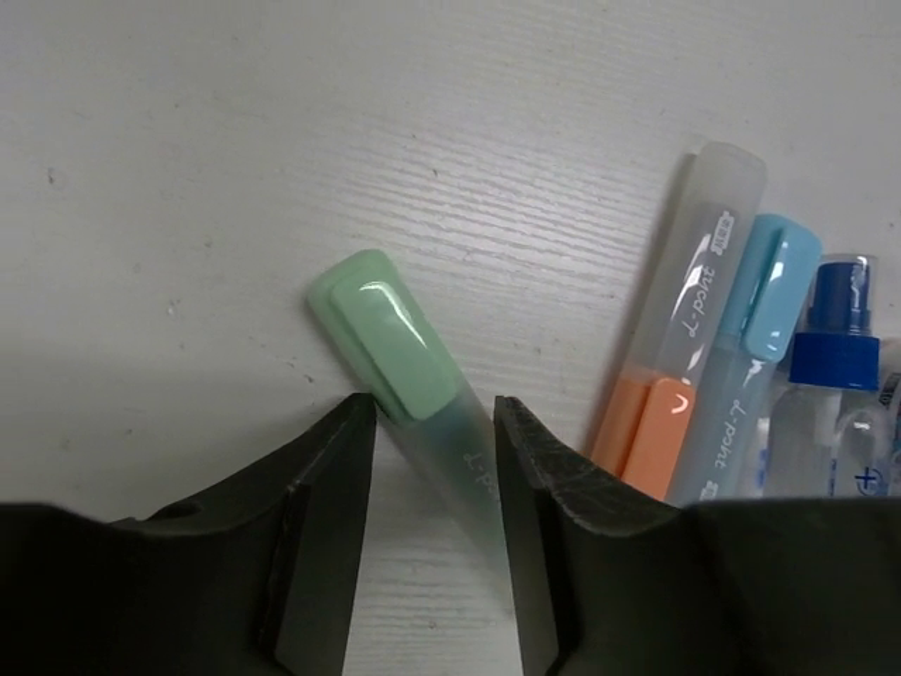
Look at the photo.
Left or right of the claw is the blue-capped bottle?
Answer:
Right.
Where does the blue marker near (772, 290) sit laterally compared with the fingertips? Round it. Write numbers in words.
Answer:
Right four inches.
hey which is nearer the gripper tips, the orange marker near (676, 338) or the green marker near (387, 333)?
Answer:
The green marker.
